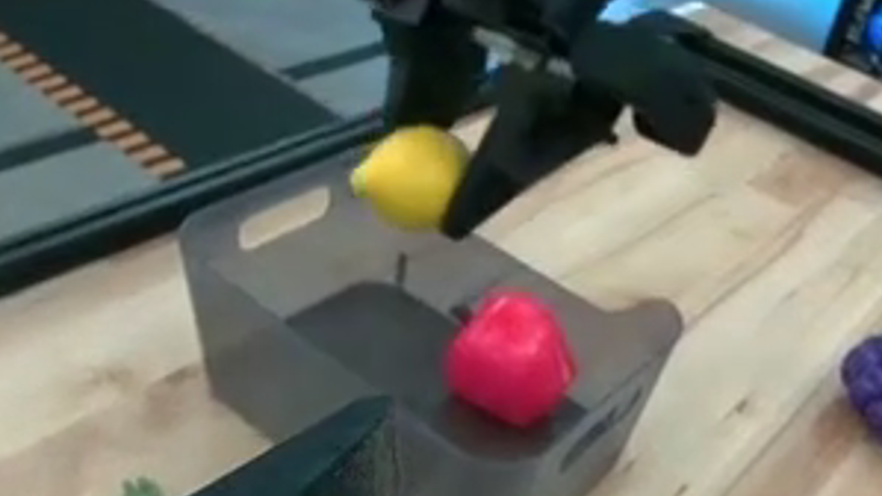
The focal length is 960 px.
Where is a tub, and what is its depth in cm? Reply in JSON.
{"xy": [429, 382], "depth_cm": 47.8}
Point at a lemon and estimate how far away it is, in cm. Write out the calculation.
Position in the image: (405, 172)
Edges: (386, 221), (430, 127)
Apparent size = sqrt((430 - 386)^2 + (221 - 127)^2) = 104 px
Actual size: about 4.2 cm
Depth = focal length * actual size / apparent size = 960 * 4.2 / 104 = 38.8 cm
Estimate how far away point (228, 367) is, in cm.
42.3
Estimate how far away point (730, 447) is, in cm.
48.3
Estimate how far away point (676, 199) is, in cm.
67.3
